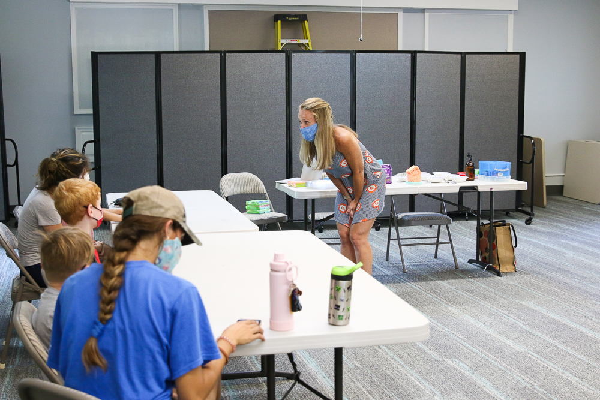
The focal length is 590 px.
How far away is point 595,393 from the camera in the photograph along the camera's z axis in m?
2.59

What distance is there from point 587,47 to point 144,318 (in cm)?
856

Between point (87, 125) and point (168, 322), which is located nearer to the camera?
point (168, 322)

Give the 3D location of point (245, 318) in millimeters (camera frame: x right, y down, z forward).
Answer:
(-153, 331, 1632)

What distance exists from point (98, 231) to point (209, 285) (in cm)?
478

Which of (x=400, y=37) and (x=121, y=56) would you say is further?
(x=400, y=37)

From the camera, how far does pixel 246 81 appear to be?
20.6 ft

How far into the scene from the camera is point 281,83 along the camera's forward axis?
6301mm

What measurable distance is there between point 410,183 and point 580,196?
4600 millimetres

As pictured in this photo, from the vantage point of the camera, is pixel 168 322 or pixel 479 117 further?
pixel 479 117

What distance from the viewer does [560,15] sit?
26.4 feet

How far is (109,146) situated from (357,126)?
267cm

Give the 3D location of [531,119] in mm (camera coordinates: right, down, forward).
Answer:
(3226, -1122, 8180)

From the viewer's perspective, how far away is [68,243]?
6.28 ft

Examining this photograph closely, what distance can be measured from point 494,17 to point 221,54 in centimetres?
375

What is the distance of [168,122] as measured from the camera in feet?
20.4

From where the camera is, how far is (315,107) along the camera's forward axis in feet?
11.4

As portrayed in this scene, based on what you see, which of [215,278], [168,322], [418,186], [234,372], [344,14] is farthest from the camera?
[344,14]

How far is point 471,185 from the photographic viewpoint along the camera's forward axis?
4.42 meters

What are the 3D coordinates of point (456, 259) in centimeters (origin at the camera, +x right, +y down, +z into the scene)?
(125, 48, 470)

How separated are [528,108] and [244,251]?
6.82m

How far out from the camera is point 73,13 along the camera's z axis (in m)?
6.65

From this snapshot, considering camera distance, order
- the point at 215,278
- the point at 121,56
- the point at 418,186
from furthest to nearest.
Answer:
the point at 121,56 → the point at 418,186 → the point at 215,278
